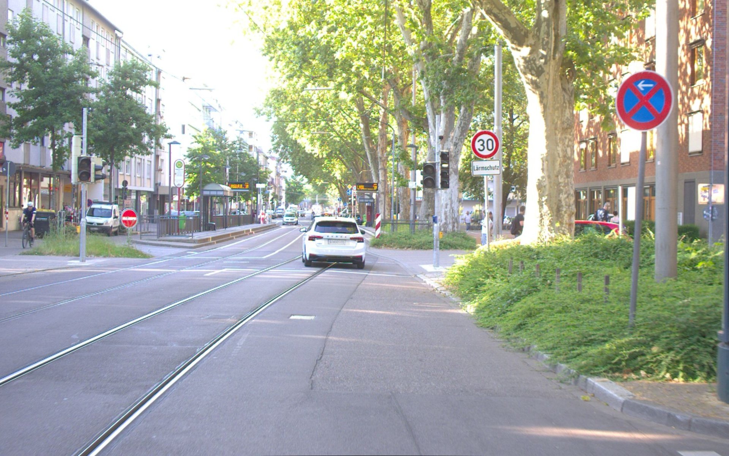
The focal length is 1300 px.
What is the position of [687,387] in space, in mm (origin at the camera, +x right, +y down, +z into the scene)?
(2863, 1429, 11443)

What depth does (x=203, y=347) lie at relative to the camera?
576 inches

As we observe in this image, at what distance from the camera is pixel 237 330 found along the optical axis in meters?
16.7

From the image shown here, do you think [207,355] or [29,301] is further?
[29,301]

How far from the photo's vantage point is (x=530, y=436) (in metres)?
9.28

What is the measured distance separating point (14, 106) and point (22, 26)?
26.9ft

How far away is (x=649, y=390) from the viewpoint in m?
11.2

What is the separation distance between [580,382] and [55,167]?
62.0m

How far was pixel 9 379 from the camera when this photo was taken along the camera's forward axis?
1166 cm

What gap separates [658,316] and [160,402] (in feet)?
17.1

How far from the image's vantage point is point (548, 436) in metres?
9.31

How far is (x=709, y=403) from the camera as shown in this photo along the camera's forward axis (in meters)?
10.4

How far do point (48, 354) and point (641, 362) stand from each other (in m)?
6.01

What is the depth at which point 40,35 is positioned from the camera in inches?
2353

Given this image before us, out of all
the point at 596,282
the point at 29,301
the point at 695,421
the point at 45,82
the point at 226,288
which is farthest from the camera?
the point at 45,82

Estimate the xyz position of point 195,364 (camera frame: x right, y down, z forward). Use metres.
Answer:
(-1.65, 1.39, 12.90)

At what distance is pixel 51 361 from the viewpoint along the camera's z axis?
13.1 metres

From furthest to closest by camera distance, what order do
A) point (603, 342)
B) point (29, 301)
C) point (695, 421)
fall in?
point (29, 301), point (603, 342), point (695, 421)

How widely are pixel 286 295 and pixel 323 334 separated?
720 cm

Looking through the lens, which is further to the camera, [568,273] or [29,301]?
[29,301]

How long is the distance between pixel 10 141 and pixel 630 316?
179ft

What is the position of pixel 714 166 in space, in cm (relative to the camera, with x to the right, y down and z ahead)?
(1507, -243, 5571)

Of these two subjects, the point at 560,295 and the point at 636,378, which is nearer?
the point at 636,378
